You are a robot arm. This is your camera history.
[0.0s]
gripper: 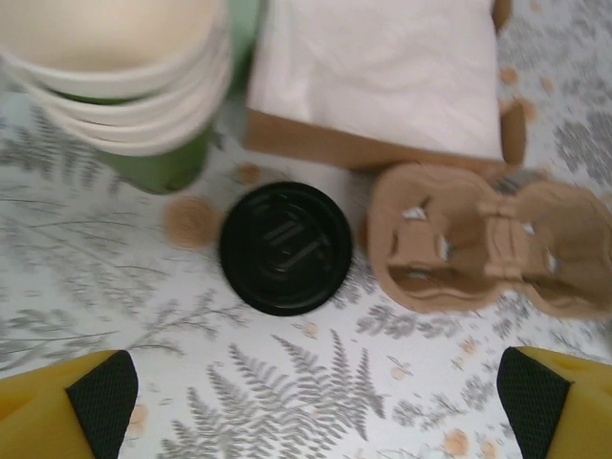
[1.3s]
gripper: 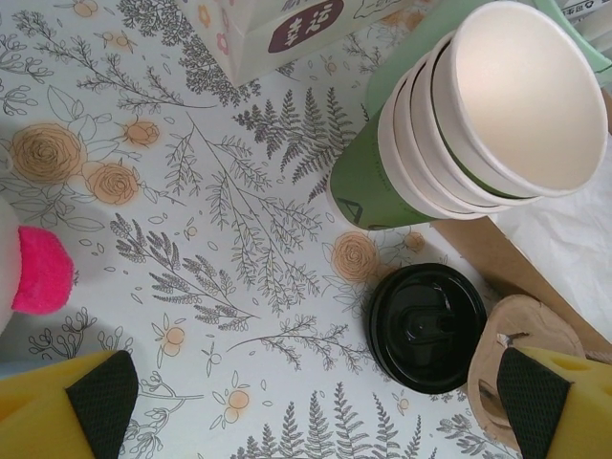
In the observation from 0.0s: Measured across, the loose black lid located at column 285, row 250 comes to 88 mm.
